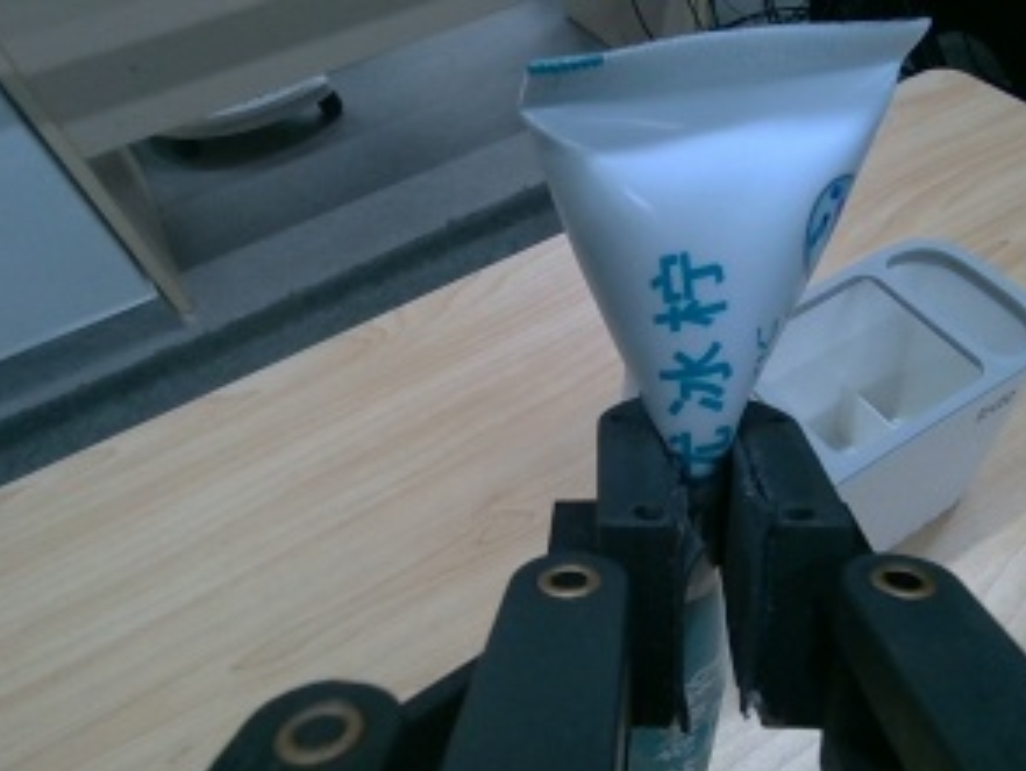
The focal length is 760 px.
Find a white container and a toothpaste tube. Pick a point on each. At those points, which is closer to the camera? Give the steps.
White container: at (916, 340), depth ≈ 30.9 cm
Toothpaste tube: at (703, 130), depth ≈ 7.6 cm
Comparison: 7.6 < 30.9
Closer to the camera: toothpaste tube
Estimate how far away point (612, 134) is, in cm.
7.6
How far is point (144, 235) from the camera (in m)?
1.310
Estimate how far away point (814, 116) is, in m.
0.077
